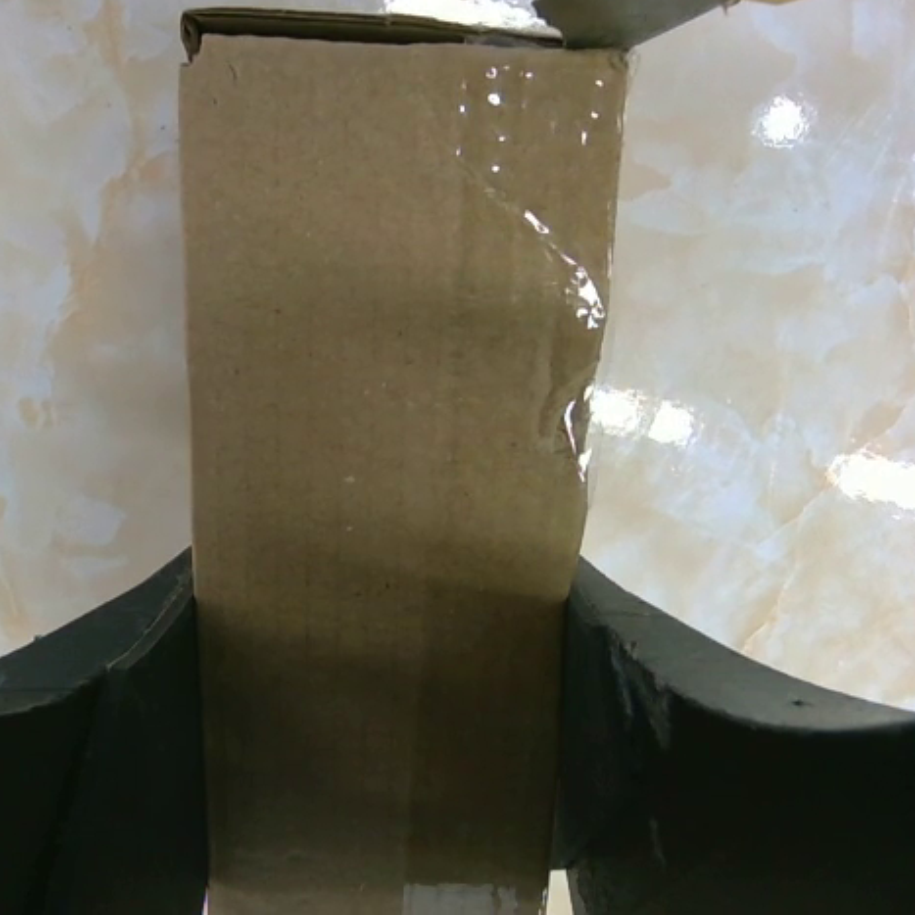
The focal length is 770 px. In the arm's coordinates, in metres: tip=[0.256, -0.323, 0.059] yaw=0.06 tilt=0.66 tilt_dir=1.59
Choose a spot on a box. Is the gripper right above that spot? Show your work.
Box: at (400, 179)
Going straight down, the gripper lands at: (379, 544)
Error right in the image ≈ 0.003 m
Error up in the image ≈ 0.062 m
Image right, in the arm's axes = (cos(yaw), sin(yaw)) = (cos(0.06), sin(0.06)) = (0.998, 0.060)
Image up, in the arm's axes = (-sin(yaw), cos(yaw)) = (-0.060, 0.998)
Move = error right × image right + error up × image up = 0.003 × (0.998, 0.060) + 0.062 × (-0.060, 0.998) = (-0.001, 0.062) m
Target = tip + move = (0.256, -0.323) + (-0.001, 0.062) = (0.255, -0.261) m
Distance to move = √((-0.001)² + 0.062²) = 0.062 m
Lined up (within 0.02 m)? 0.062 ≥ 0.02, so no
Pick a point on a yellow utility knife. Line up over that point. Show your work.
Yellow utility knife: at (592, 8)
Going straight down, the gripper lands at: (379, 544)
Error right in the image ≈ 0.024 m
Error up in the image ≈ 0.079 m
Image right, in the arm's axes = (cos(yaw), sin(yaw)) = (cos(0.06), sin(0.06)) = (0.998, 0.060)
Image up, in the arm's axes = (-sin(yaw), cos(yaw)) = (-0.060, 0.998)
Move = error right × image right + error up × image up = 0.024 × (0.998, 0.060) + 0.079 × (-0.060, 0.998) = (0.019, 0.080) m
Target = tip + move = (0.256, -0.323) + (0.019, 0.080) = (0.275, -0.243) m
Distance to move = √(0.019² + 0.080²) = 0.082 m
Lined up before moving (within 0.02 m)? 0.082 ≥ 0.02, so no
